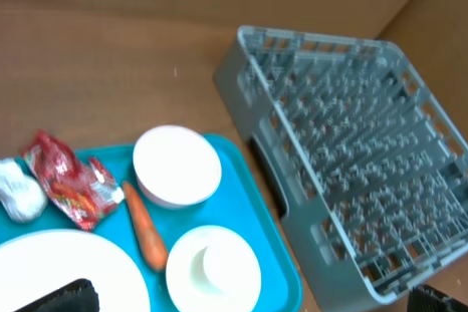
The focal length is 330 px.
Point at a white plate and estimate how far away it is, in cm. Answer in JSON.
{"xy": [215, 280], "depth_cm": 34.4}
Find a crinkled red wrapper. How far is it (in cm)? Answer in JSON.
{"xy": [78, 185], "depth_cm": 39.5}
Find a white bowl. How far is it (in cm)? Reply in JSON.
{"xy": [177, 164], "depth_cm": 46.8}
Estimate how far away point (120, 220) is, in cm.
41.5
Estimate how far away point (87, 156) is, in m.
0.425
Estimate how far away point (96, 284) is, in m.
0.364
